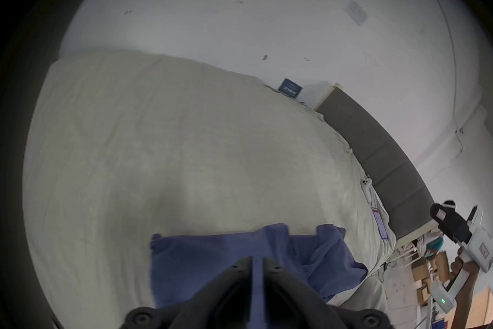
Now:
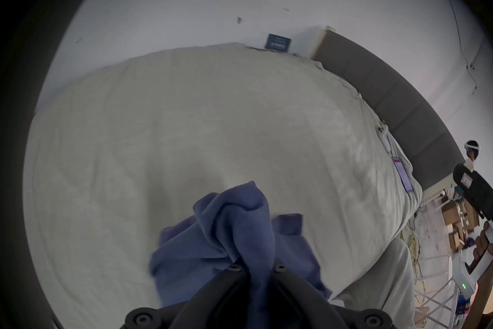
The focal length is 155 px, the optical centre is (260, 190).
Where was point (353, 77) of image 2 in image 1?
[348, 133]
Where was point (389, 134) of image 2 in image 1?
[371, 187]
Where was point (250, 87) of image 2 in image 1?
[265, 120]
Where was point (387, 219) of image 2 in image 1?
[364, 257]
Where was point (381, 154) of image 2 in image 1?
[362, 203]
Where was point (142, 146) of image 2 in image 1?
[165, 132]
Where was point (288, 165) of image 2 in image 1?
[289, 192]
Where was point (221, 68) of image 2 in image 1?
[243, 95]
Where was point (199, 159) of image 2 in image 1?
[217, 163]
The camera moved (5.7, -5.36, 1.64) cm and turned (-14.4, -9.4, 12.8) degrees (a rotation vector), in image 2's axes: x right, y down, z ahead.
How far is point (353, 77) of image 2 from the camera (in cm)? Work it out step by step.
In image 1: (348, 133)
Lens distortion: too large to triangulate
Depth by eye ≈ 62.1 cm
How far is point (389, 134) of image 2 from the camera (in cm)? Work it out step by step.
In image 1: (371, 187)
Lens distortion: too large to triangulate
Depth by eye ≈ 52.9 cm
